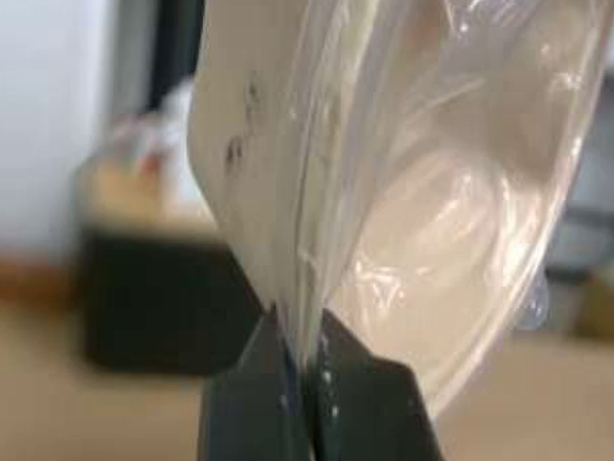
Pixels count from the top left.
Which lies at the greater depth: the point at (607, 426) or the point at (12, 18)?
the point at (607, 426)
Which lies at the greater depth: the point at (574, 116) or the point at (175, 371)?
the point at (175, 371)
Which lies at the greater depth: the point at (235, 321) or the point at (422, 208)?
the point at (235, 321)
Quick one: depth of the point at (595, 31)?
19.1 centimetres
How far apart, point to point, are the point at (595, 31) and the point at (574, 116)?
1.8 centimetres
